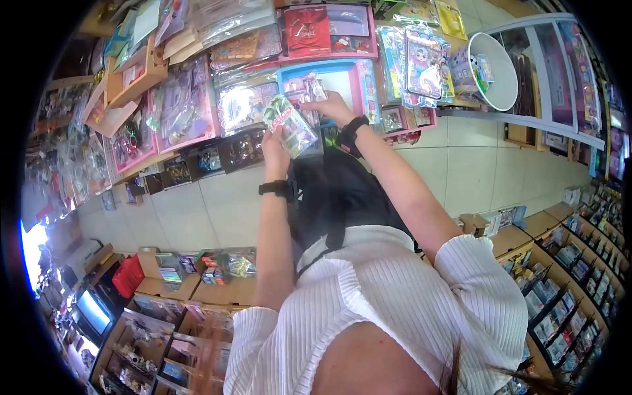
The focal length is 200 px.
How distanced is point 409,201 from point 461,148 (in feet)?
4.493

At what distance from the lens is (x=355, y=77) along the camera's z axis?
43.0 cm

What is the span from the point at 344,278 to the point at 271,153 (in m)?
0.287

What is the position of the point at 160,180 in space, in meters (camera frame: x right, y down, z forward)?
(-1.106, -0.153, 0.984)

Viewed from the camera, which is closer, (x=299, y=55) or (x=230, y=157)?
(x=299, y=55)

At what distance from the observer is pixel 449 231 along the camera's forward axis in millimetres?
262

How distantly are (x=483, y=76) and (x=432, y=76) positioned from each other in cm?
17.9

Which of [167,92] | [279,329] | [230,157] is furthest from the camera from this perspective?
[230,157]

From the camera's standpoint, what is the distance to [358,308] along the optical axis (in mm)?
188

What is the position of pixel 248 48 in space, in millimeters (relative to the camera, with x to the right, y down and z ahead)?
(-183, -351, 331)

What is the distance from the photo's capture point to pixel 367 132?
0.365 metres

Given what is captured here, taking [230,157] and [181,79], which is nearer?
[181,79]

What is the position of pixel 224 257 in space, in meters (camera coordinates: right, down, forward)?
(-0.818, 0.419, 1.395)

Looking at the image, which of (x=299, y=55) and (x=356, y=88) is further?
(x=356, y=88)

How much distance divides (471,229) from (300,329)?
5.336ft

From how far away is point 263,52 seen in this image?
35.4cm

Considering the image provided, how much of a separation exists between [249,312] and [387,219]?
31.8cm

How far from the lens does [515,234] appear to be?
153.0cm

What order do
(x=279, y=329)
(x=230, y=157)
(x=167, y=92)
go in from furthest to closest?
(x=230, y=157), (x=167, y=92), (x=279, y=329)

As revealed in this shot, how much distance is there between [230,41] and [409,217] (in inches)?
20.98

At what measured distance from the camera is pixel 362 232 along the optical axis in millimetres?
386

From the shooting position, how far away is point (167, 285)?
122.5 centimetres

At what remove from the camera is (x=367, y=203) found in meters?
0.486
